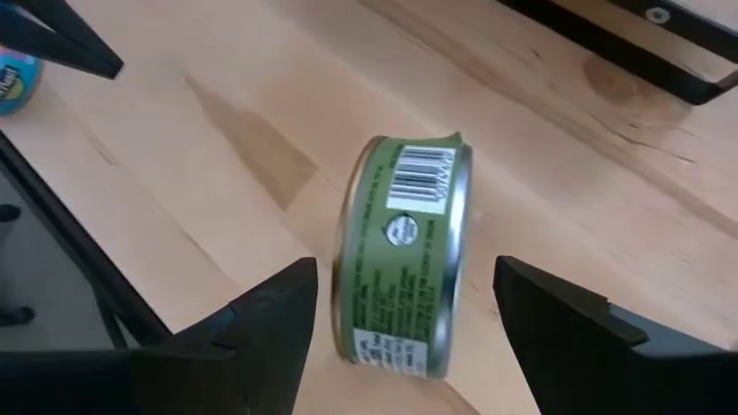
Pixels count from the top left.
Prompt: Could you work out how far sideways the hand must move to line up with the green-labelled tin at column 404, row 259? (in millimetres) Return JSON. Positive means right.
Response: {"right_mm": -3}

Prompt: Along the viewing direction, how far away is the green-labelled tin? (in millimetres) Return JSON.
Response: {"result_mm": 102}

